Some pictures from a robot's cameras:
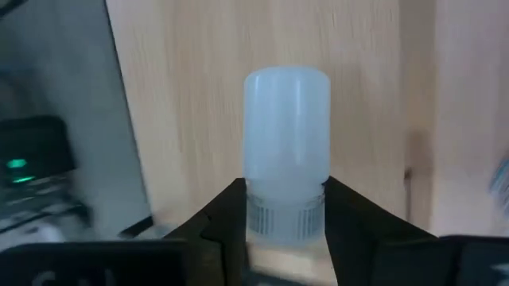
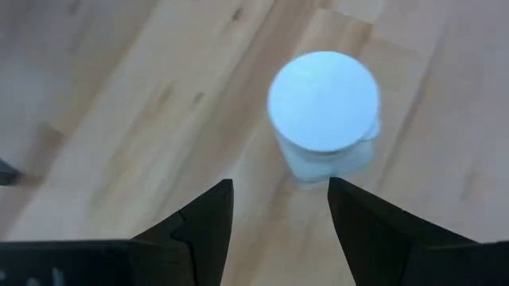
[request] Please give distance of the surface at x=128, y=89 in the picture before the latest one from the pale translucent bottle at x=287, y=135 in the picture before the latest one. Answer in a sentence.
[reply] Taking depth into account, the surface at x=128, y=89 in the picture before the latest one and the pale translucent bottle at x=287, y=135 in the picture before the latest one are 15.4 cm apart.
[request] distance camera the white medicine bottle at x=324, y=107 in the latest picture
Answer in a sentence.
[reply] The white medicine bottle at x=324, y=107 in the latest picture sits 9.2 cm from the camera.
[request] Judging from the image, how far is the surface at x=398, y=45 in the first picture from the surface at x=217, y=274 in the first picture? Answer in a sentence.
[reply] distance from the surface at x=398, y=45 in the first picture to the surface at x=217, y=274 in the first picture is roughly 25.1 cm
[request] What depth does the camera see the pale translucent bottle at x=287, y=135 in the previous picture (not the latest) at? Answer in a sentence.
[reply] The range from the camera to the pale translucent bottle at x=287, y=135 in the previous picture (not the latest) is 10.4 cm.
